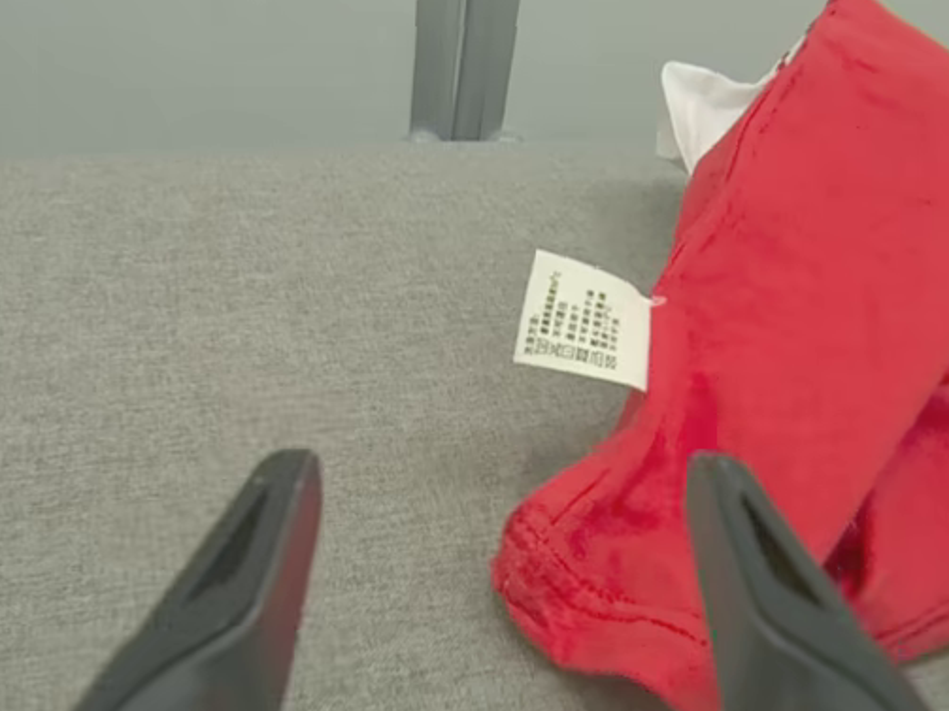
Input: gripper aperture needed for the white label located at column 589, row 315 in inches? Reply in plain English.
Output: Around 1.2 in across.
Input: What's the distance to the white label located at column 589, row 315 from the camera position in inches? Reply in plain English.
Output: Roughly 7.9 in.
